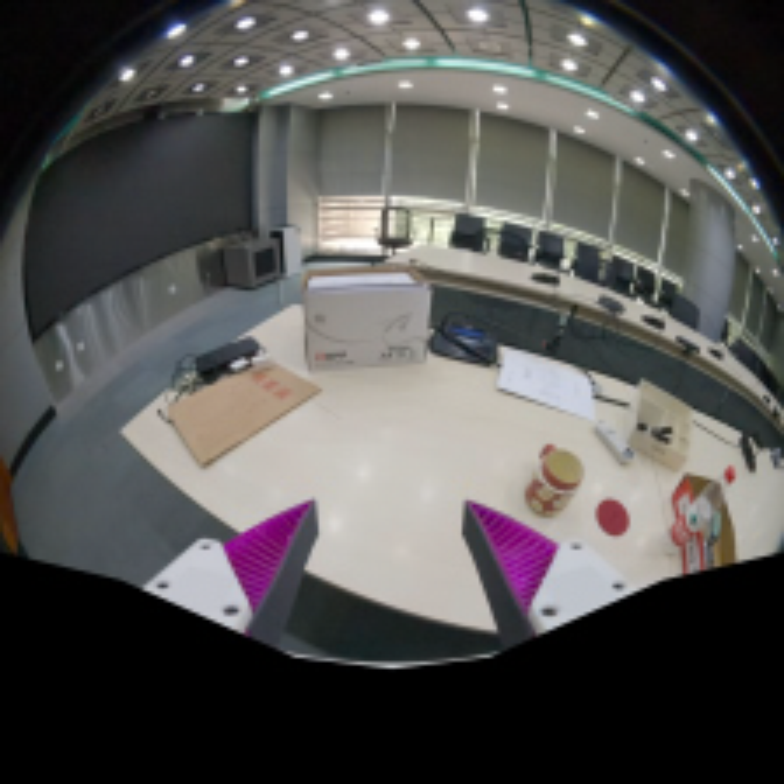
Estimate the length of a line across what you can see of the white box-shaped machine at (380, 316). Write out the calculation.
Physical size ≈ 30.6 cm
Endpoints: (306, 316), (428, 316)
Size in the image = 428 - 306 = 122 px
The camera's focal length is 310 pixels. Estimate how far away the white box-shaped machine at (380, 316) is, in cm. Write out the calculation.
Depth = focal length · physical size / size in the image = 310 · 30.6 / 122 = 77.8 cm
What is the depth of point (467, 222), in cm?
408.3
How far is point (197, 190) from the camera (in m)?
2.39
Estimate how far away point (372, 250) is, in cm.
496.9
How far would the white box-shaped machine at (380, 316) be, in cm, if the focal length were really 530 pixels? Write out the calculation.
Depth = focal length · physical size / size in the image = 530 · 30.6 / 122 = 132.9 cm
